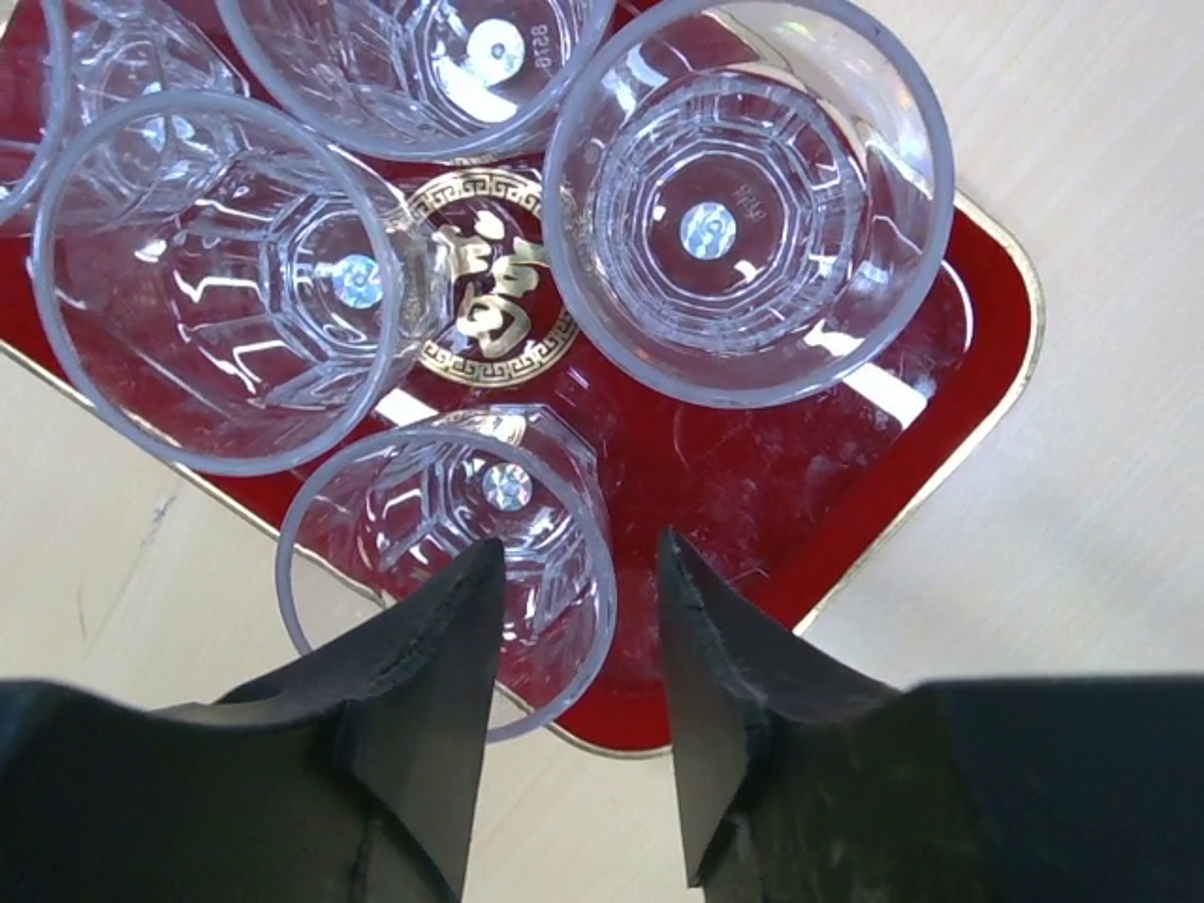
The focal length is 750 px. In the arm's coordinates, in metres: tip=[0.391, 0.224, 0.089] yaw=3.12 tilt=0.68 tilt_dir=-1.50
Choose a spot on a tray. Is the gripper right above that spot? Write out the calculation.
Tray: pixel (885, 433)
Going straight down, the gripper lands at: (600, 490)
Error right in the image ≈ 0.074 m
Error up in the image ≈ 0.016 m
Image right, in the arm's axes = (cos(yaw), sin(yaw)) = (cos(3.12), sin(3.12)) = (-1.000, 0.022)
Image up, in the arm's axes = (-sin(yaw), cos(yaw)) = (-0.022, -1.000)
Move = error right × image right + error up × image up = 0.074 × (-1.000, 0.022) + 0.016 × (-0.022, -1.000) = (-0.074, -0.014) m
New position = tip + move = (0.391, 0.224) + (-0.074, -0.014) = (0.317, 0.210) m
Length of the move = √((-0.074)² + (-0.014)²) = 0.075 m
Lined up (within 0.02 m)? 0.075 ≥ 0.02, so no
